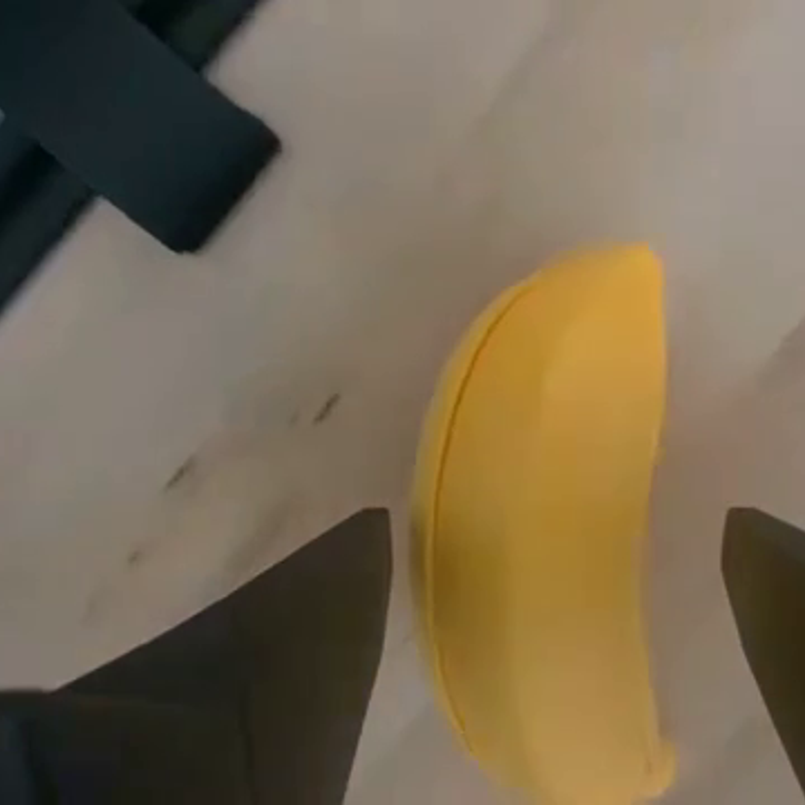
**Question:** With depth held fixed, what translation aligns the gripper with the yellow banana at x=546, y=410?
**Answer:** left 0cm, up 2cm

